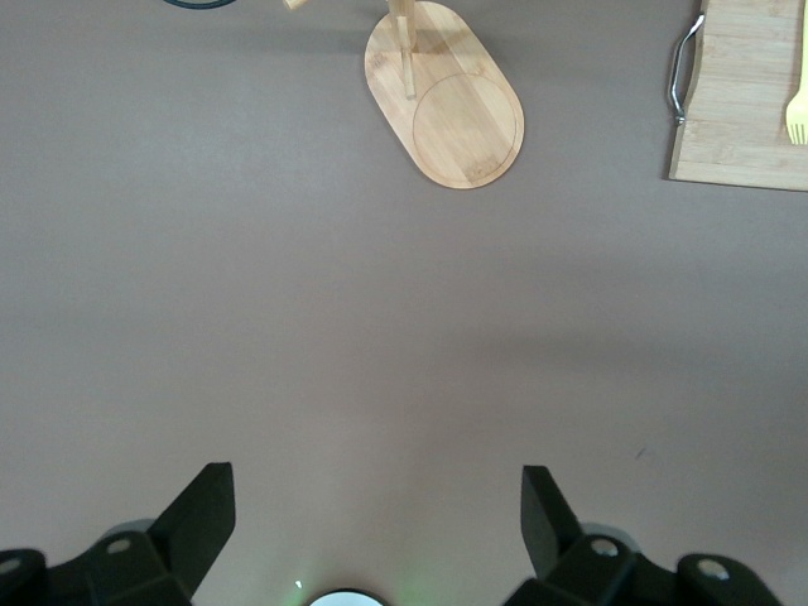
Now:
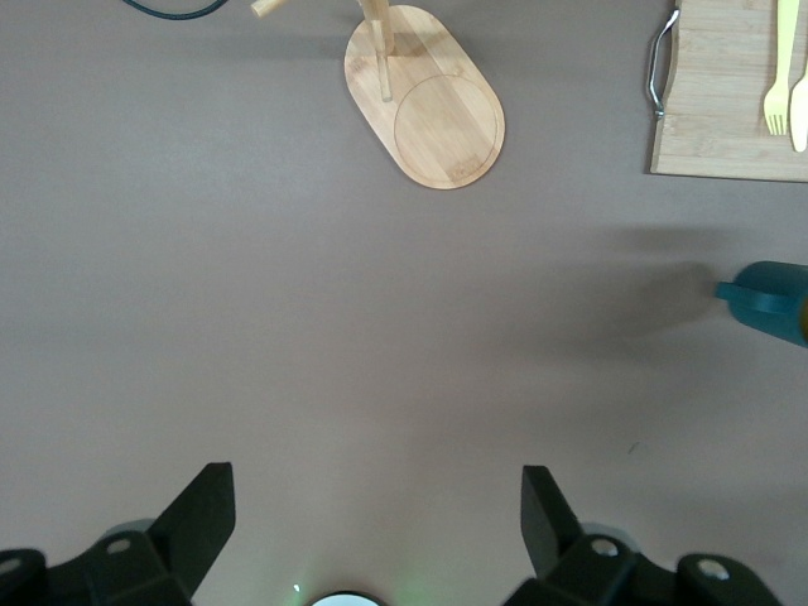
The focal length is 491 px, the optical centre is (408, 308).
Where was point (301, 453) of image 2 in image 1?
[307, 450]
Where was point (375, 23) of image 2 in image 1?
[401, 19]
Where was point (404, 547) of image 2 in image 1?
[408, 546]
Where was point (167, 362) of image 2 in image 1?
[175, 355]
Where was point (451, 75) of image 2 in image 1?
[472, 73]
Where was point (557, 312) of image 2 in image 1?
[569, 316]
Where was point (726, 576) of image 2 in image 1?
on the gripper
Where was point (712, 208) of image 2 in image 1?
[729, 216]
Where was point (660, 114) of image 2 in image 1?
[681, 119]
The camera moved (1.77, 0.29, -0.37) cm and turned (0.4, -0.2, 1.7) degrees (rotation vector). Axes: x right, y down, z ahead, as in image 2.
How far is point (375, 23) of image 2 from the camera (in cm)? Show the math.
Same point in image 1: (401, 19)
Lens distortion: small
With the camera's turn undone = (401, 19) rotated by (-0.4, 0.2, -1.7) degrees = (394, 24)
Parallax in x = 394 − 375 = 19 px
Pixels from centre = 394 − 408 = -14 px
Depth = (focal length × move right − pixels from centre × move ahead) ÷ parallax = (491 × 1.77 − (-14) × (-0.37)) ÷ 19 = (869.07 − 5.18) ÷ 19 = 863.89 ÷ 19 = 45.5 cm
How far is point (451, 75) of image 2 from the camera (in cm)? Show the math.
Same point in image 1: (472, 73)
Lens distortion: small
With the camera's turn undone = (472, 73) rotated by (-0.4, 0.2, -1.7) degrees = (467, 75)
Parallax in x = 467 − 451 = 16 px
Pixels from centre = 467 − 408 = 59 px
Depth = (focal length × move right − pixels from centre × move ahead) ÷ parallax = (491 × 1.77 − 59 × (-0.37)) ÷ 16 = (869.07 − (-21.83)) ÷ 16 = 890.9 ÷ 16 = 55.7 cm
